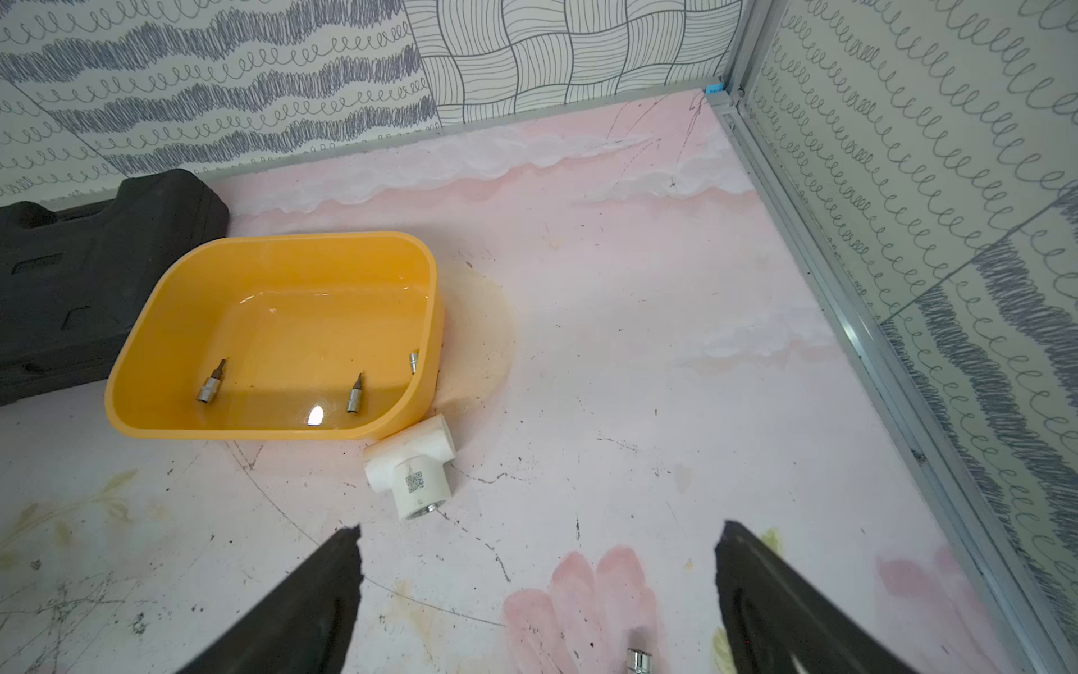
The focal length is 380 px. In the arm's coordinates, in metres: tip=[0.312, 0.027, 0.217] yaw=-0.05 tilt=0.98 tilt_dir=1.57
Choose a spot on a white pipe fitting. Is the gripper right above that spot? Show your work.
White pipe fitting: at (406, 459)
Where the gripper would land: (555, 554)
Gap right in the picture: about -0.105 m
Gap up in the picture: about 0.054 m
Picture right, in the arm's axes = (cos(yaw), sin(yaw)) = (cos(-0.05), sin(-0.05)) = (0.999, -0.050)
Picture up, in the arm's axes = (-sin(yaw), cos(yaw)) = (0.050, 0.999)
Move = gap right * picture right + gap up * picture up = -0.105 * (0.999, -0.050) + 0.054 * (0.050, 0.999) = (-0.102, 0.059) m
New position = tip + move = (0.312, 0.027) + (-0.102, 0.059) = (0.210, 0.086) m
Distance to move = sqrt((-0.102)^2 + 0.059^2) = 0.118 m
Lined up (within 0.02 m)? 0.118 >= 0.02, so no
